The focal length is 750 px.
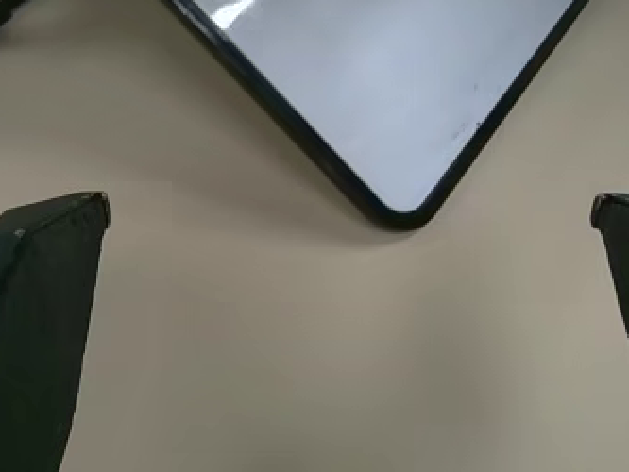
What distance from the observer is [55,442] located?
0.081 meters

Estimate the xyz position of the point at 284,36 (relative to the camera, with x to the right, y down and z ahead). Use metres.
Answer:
(-0.008, -0.055, 0.202)

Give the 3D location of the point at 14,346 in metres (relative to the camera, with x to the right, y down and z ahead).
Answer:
(-0.028, 0.010, 0.070)

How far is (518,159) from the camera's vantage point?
0.225 metres

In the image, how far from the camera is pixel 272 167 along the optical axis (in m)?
0.226

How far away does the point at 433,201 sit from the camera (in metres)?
0.212

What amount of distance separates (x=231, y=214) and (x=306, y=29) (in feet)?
0.188

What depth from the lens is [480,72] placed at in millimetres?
228

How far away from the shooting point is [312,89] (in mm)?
203

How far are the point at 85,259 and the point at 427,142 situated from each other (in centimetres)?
14.0

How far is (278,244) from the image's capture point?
210mm

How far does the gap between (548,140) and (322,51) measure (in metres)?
0.076

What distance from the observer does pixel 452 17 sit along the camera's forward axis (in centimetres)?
22.7

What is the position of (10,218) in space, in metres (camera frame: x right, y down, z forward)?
(-0.034, -0.002, 0.083)

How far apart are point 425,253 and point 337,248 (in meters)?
0.024

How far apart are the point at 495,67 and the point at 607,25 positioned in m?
0.055

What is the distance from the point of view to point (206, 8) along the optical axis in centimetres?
19.3
